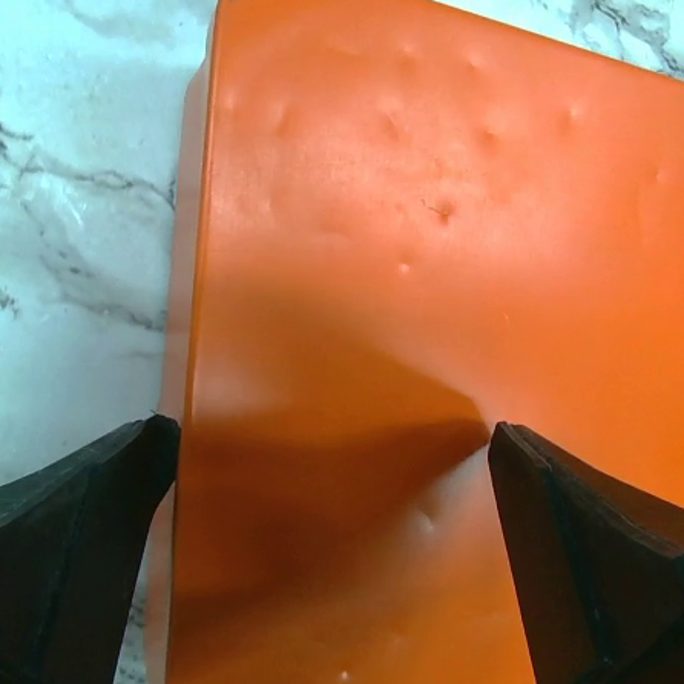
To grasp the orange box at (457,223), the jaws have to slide right.
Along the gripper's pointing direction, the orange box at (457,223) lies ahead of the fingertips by 31 millimeters.
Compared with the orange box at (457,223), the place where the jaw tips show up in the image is lower.
